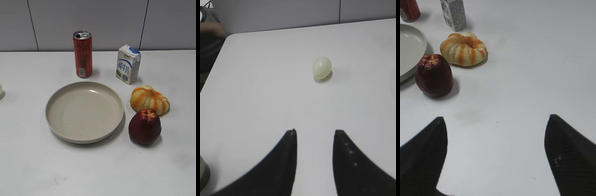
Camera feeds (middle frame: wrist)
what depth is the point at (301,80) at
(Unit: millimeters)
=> about 480 millimeters
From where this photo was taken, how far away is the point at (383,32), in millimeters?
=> about 569 millimeters
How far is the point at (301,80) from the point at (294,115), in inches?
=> about 4.2 inches
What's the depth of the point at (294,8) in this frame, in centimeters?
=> about 61.2 centimeters
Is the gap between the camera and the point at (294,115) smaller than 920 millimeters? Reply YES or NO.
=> YES
